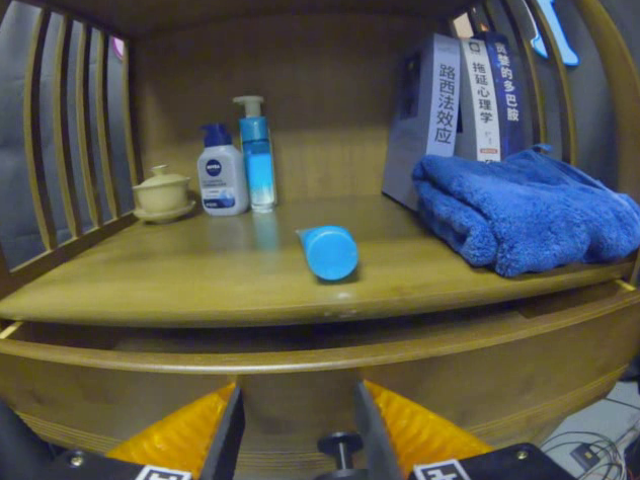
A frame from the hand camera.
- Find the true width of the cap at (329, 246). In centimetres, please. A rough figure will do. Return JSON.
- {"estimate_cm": 3}
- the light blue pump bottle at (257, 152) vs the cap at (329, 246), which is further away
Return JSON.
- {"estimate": "light blue pump bottle"}
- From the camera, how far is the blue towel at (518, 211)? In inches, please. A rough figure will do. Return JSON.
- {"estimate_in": 7}
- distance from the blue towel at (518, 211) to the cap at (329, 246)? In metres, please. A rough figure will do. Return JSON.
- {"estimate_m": 0.12}
